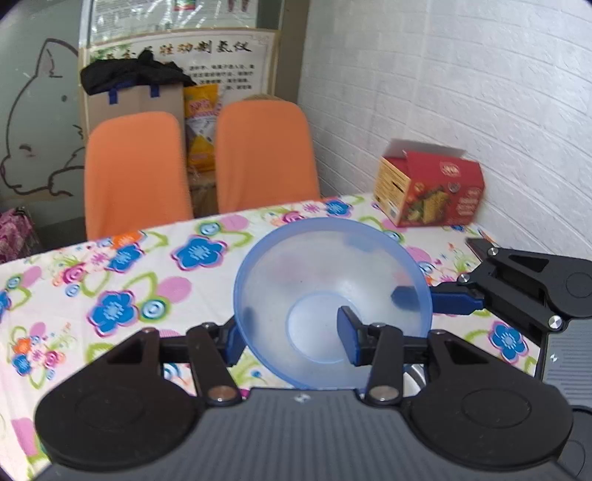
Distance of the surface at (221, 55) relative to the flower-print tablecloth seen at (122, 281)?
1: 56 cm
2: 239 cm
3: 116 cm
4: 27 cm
3
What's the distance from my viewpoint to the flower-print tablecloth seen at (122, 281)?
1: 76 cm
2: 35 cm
2
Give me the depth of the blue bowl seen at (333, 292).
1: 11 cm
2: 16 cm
2
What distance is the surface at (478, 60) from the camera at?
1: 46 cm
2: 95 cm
1
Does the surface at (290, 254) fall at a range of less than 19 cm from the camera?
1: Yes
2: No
1
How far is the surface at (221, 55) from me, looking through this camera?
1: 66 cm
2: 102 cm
2
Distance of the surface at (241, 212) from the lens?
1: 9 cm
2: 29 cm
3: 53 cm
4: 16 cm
3
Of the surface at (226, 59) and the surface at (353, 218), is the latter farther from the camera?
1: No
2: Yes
1
